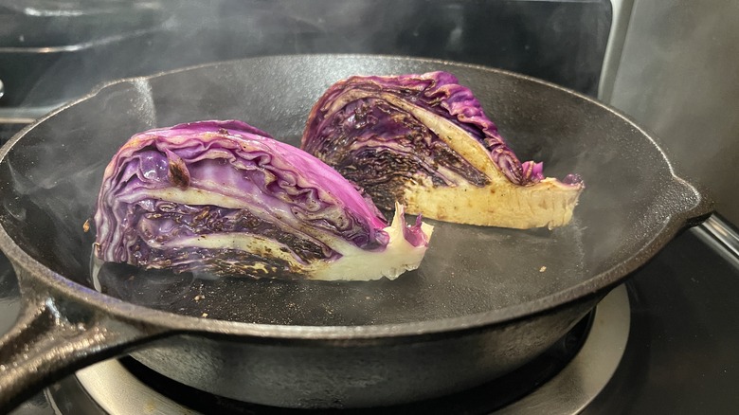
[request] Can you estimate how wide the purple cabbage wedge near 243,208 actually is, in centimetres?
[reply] 6.0 cm
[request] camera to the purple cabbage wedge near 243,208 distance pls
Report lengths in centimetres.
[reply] 33.2 cm
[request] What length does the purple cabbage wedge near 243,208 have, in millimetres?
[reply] 135 mm
